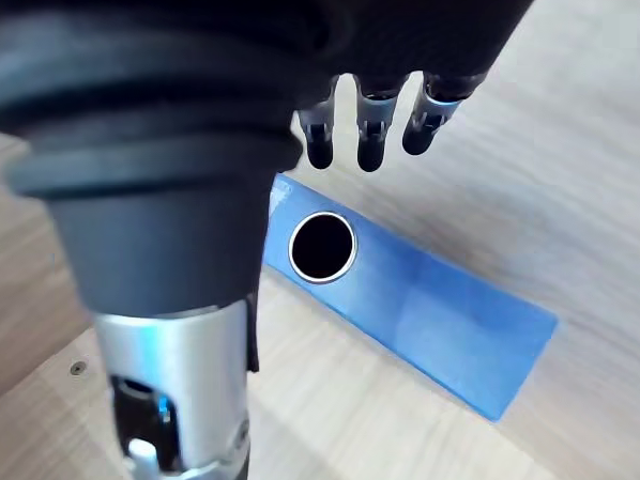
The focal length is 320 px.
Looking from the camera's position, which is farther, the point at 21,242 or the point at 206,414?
the point at 21,242

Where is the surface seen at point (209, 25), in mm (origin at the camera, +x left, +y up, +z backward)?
(14, 27, -41)

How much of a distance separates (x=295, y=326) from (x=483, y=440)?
21.7cm

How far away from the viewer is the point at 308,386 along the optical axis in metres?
0.327

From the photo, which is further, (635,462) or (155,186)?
(635,462)

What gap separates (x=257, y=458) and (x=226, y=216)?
318 millimetres

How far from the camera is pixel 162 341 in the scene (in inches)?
2.12

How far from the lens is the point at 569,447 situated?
0.248 metres

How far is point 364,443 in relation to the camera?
0.988ft

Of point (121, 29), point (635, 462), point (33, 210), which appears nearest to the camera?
point (121, 29)

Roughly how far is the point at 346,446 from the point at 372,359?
0.285 feet

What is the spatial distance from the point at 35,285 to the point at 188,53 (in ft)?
1.226

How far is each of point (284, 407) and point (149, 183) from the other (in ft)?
1.050

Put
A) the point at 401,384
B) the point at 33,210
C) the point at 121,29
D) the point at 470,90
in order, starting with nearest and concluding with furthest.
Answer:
the point at 121,29
the point at 470,90
the point at 33,210
the point at 401,384

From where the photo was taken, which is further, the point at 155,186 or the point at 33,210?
the point at 33,210

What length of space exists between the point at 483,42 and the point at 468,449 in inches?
14.05

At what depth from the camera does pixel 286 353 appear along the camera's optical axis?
1.129 feet

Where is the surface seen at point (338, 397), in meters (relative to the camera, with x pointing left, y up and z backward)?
(-0.019, -0.160, -0.322)

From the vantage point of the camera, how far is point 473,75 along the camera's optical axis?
0.244 ft

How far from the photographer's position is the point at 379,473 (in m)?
0.288

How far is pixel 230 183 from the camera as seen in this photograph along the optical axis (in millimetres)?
50

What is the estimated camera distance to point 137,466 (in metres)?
0.060

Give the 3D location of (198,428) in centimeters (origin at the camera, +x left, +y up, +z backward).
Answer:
(2.3, -3.6, -6.0)
